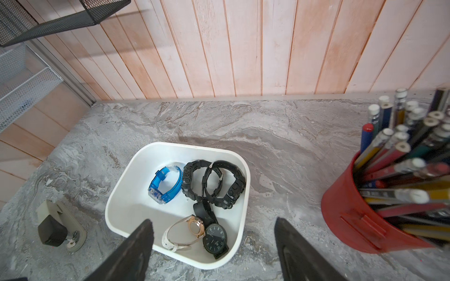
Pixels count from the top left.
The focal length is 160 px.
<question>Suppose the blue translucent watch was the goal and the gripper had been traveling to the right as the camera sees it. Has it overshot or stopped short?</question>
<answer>overshot</answer>
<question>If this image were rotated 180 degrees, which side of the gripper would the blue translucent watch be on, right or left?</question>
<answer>right</answer>
